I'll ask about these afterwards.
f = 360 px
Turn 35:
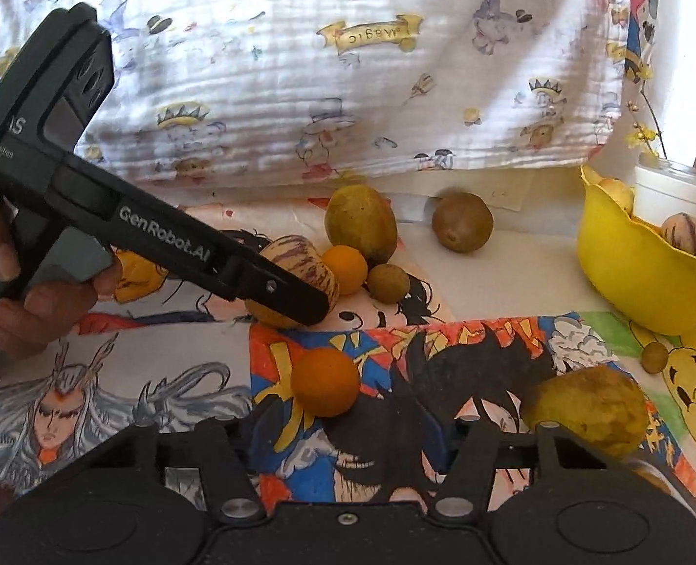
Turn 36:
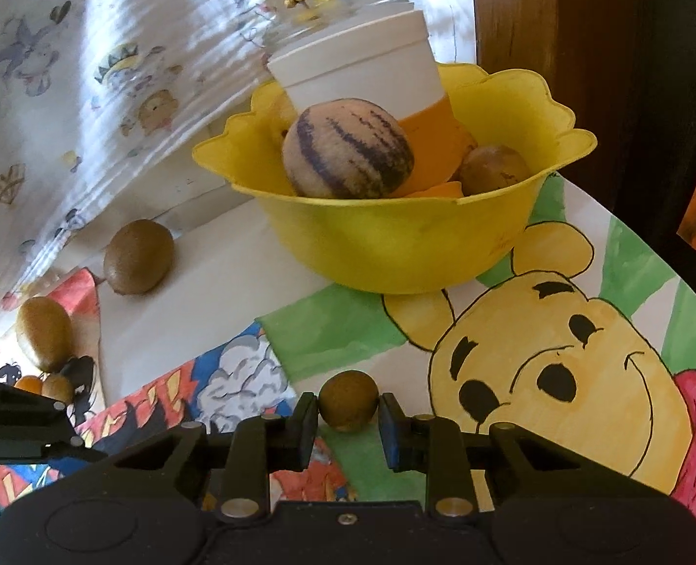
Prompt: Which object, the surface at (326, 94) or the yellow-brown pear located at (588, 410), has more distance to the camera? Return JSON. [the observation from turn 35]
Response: {"answer": "surface at (326, 94)"}

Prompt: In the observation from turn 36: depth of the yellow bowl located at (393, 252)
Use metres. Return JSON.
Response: {"answer_m": 0.160}

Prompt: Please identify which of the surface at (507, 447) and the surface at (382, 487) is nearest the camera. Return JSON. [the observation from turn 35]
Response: {"answer": "surface at (507, 447)"}

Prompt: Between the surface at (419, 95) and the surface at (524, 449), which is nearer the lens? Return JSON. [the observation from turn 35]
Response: {"answer": "surface at (524, 449)"}

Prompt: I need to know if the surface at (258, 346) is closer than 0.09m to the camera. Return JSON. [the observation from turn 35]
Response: {"answer": false}

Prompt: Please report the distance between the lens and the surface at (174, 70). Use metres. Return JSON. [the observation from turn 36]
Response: {"answer_m": 0.198}

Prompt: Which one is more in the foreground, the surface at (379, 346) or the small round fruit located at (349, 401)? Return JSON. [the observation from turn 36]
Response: {"answer": "small round fruit located at (349, 401)"}

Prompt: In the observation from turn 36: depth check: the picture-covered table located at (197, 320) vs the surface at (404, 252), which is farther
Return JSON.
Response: {"answer": "picture-covered table located at (197, 320)"}

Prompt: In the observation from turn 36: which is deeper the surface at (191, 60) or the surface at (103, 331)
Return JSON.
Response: {"answer": "surface at (103, 331)"}

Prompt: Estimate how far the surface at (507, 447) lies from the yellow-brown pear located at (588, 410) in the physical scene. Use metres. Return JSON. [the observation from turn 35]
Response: {"answer_m": 0.094}

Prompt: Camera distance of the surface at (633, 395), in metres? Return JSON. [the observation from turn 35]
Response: {"answer_m": 0.132}

